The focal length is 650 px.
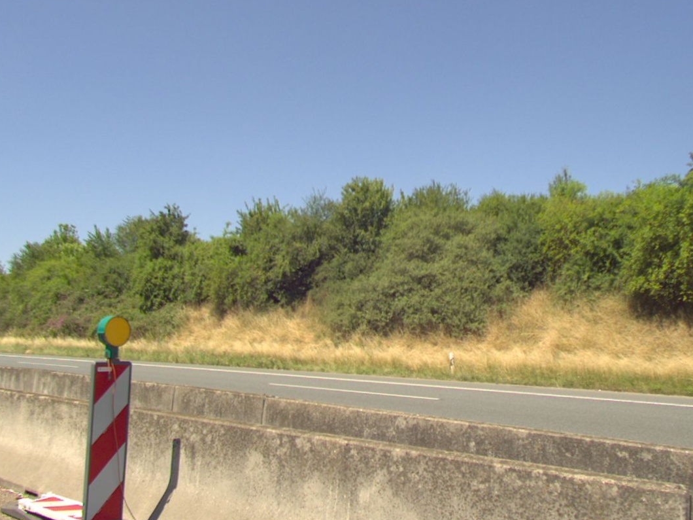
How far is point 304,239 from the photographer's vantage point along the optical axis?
40.2 meters

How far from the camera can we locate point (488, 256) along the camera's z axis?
30.3 m

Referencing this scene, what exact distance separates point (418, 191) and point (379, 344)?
34.8 ft

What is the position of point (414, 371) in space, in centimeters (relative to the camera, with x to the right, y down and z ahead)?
(255, 408, 2440)

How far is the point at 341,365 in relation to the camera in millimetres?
27158

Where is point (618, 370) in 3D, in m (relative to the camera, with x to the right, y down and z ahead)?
(8.39, 3.31, 19.87)

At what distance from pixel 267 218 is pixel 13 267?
38.4 metres

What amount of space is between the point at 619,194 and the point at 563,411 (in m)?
17.8

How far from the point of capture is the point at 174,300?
47.1 meters

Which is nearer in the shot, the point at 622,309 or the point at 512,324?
the point at 622,309

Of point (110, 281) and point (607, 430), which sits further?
point (110, 281)

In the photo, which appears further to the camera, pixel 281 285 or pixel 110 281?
pixel 110 281

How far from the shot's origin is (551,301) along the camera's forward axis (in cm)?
2853

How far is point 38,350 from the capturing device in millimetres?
45623

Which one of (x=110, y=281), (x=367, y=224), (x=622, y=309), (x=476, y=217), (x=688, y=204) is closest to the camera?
(x=688, y=204)

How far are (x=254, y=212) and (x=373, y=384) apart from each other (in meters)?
26.4

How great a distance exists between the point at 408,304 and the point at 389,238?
5686 millimetres

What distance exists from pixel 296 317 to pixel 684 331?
2142 centimetres

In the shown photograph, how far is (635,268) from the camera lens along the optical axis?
24778 mm

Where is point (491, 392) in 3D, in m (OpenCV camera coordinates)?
(4.18, 3.71, 18.51)

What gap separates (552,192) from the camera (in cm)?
3082

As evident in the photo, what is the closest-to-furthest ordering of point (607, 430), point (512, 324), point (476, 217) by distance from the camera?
point (607, 430), point (512, 324), point (476, 217)

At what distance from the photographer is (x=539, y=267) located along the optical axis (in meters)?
29.3
